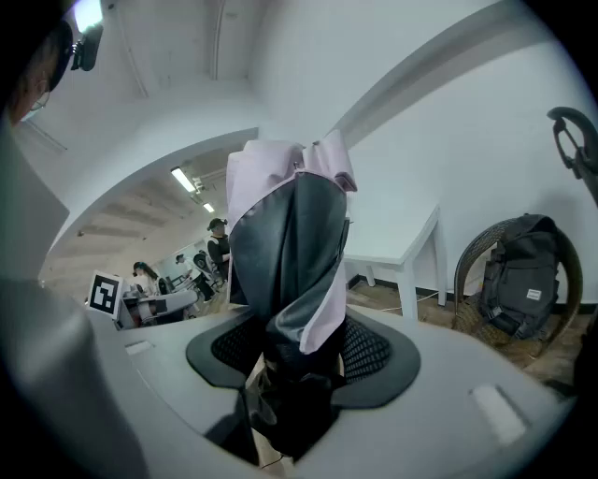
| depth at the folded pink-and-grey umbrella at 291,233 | 7.2 centimeters |
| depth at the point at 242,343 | 6.5 centimeters |
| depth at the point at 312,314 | 6.6 centimeters |
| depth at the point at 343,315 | 7.3 centimeters |
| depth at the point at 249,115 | 125.4 centimeters |
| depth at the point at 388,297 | 115.9 centimeters |
